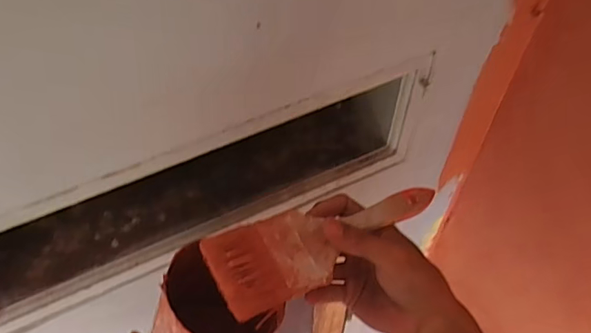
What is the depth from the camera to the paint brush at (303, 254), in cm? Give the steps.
Edge pixels: (208, 269), (435, 193)
Real span across the view: about 18.5 cm
Span in pixels = sqrt((435 - 208)^2 + (269 - 193)^2) = 239 px
Focal length: about 490 px
Distance from the camera = focal length * real span / span in pixels = 490 * 18.5 / 239 = 37.9 cm
